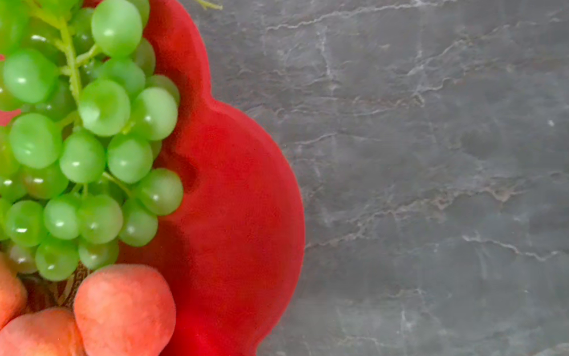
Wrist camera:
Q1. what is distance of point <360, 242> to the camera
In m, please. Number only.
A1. 0.192

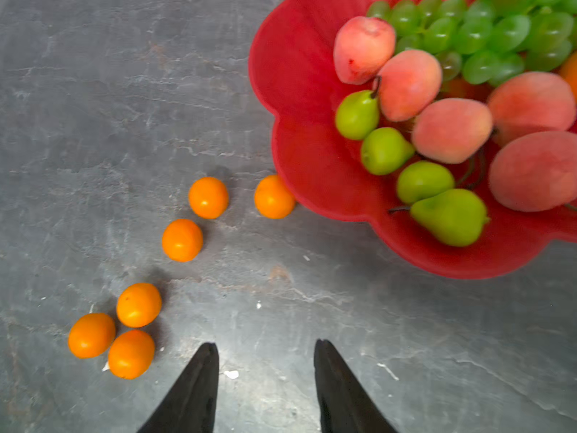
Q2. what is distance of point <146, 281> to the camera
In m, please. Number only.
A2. 0.210

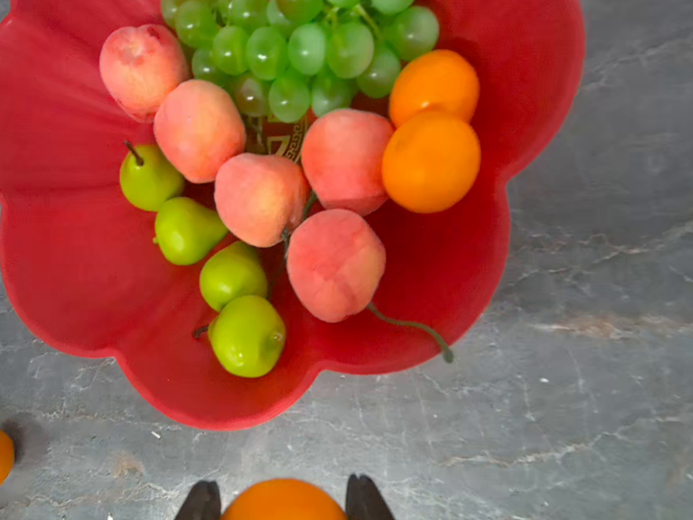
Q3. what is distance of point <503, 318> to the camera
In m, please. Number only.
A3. 0.192

